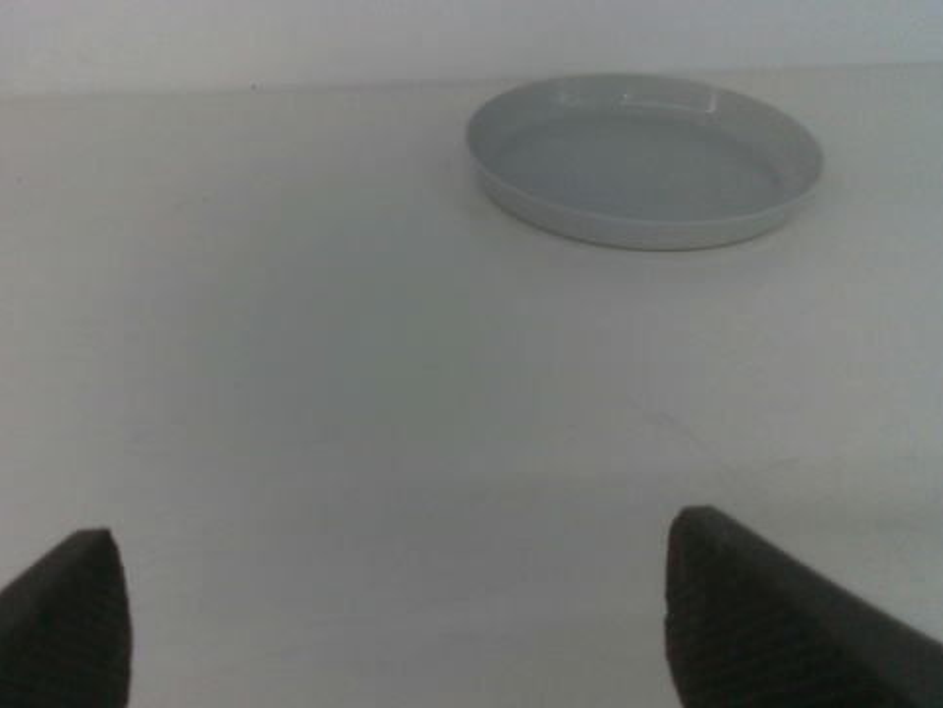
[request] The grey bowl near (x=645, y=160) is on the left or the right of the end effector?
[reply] That's right.
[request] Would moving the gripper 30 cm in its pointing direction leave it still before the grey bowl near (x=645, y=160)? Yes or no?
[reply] Yes.
